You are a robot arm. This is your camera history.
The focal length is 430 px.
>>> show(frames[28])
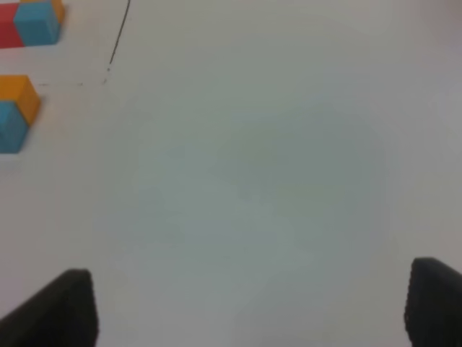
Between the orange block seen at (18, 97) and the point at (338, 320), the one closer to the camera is the point at (338, 320).
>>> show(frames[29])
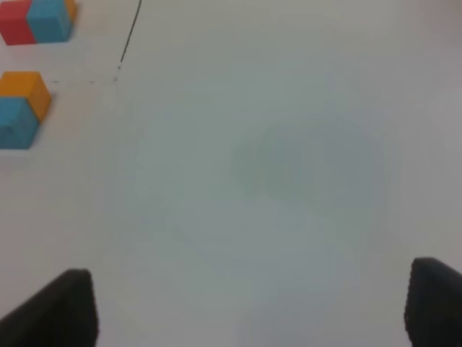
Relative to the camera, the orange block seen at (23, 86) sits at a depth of 41.0 centimeters.
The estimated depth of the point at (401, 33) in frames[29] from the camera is 49.9 centimeters.
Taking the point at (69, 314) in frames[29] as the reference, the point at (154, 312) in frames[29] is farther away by 20.8 centimeters.
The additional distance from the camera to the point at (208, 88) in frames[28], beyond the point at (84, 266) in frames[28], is 11.9 centimeters.
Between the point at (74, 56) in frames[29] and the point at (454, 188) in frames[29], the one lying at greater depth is the point at (74, 56) in frames[29].
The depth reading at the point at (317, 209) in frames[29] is 35.9 centimeters.
